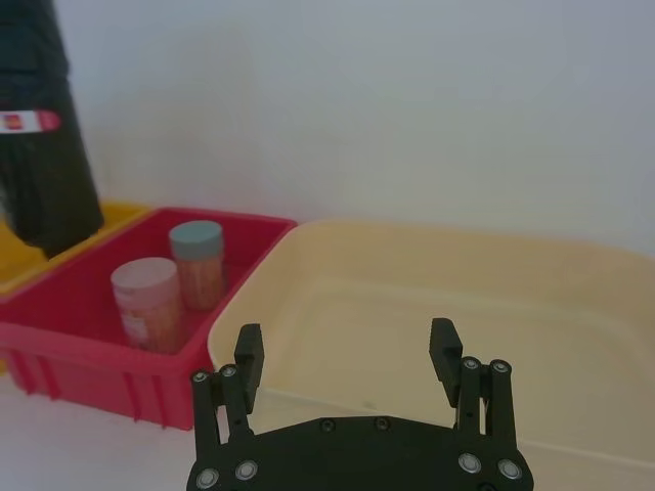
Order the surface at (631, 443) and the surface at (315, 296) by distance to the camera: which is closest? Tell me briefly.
The surface at (631, 443), it seems.
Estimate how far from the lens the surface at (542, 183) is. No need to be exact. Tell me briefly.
Roughly 39 cm.
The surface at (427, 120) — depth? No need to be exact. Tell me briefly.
Close to 40 cm.
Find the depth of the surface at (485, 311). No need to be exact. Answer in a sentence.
I'd estimate 41 cm.
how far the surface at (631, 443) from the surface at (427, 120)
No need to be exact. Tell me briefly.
Straight line: 31 cm.
